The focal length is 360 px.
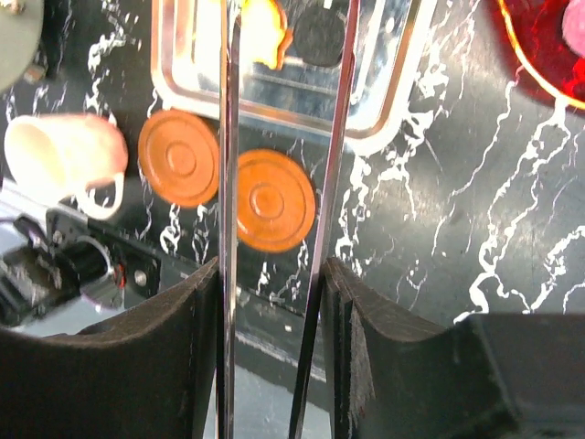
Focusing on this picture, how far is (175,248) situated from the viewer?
455 mm

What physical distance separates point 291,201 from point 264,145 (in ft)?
0.206

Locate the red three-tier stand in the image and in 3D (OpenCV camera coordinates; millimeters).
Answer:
(548, 55), at (187, -122, 260)

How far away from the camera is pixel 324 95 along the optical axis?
0.327 m

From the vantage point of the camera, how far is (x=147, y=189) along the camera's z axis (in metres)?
0.440

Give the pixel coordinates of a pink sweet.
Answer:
(577,27)

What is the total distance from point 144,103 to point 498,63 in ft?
1.141

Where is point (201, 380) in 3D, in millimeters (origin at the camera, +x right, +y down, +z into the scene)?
(-26, 44, 101)

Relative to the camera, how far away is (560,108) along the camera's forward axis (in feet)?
0.884

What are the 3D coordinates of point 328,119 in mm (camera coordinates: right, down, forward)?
(33, -96, 333)

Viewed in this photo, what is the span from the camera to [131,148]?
426 mm

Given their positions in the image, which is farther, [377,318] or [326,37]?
[326,37]

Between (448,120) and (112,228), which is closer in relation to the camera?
(448,120)

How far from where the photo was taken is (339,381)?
0.325 ft

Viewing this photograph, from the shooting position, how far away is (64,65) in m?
0.422

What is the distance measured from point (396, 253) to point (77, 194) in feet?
1.095

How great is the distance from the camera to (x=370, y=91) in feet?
1.024

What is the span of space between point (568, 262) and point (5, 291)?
1.774 feet

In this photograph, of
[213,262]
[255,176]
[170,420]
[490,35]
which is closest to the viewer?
[170,420]
